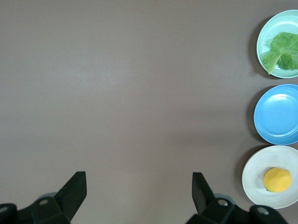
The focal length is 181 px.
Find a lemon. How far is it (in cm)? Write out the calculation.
Pixel: (277, 179)
Endpoints: (277, 167), (277, 192)
Apparent span = 192 - 167 = 25 px
Real span ≈ 7.8 cm
Distance = focal length · real span / apparent span = 181 · 7.8 / 25 = 56.5 cm
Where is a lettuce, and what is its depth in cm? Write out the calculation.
Pixel: (282, 46)
Endpoints: (279, 33), (279, 68)
Apparent span = 68 - 33 = 35 px
Real span ≈ 10.5 cm
Distance = focal length · real span / apparent span = 181 · 10.5 / 35 = 54.3 cm
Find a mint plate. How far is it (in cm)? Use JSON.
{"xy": [267, 32], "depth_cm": 55.5}
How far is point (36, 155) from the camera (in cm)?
62.2
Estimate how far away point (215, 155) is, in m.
0.617
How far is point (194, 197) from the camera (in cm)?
14.1
